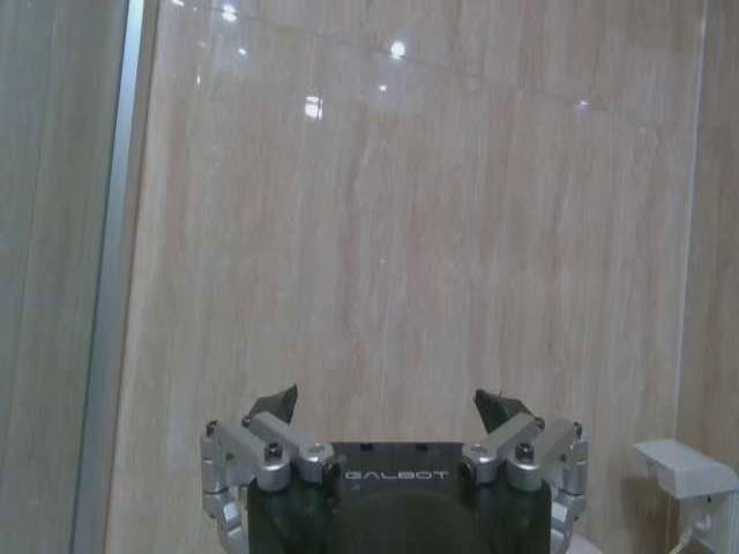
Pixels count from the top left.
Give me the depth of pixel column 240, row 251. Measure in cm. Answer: 59.0 cm.
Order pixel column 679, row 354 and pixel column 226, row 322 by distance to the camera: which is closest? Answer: Pixel column 226, row 322.
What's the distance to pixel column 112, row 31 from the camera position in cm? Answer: 53.0 cm.
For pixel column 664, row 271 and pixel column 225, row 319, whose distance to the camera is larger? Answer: Pixel column 664, row 271.
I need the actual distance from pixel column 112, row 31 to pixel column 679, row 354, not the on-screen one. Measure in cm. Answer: 109.4 cm.
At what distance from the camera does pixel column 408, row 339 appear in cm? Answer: 64.1 cm.
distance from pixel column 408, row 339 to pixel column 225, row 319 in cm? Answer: 29.8 cm.
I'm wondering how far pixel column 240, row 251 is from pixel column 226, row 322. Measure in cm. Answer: 8.7 cm.
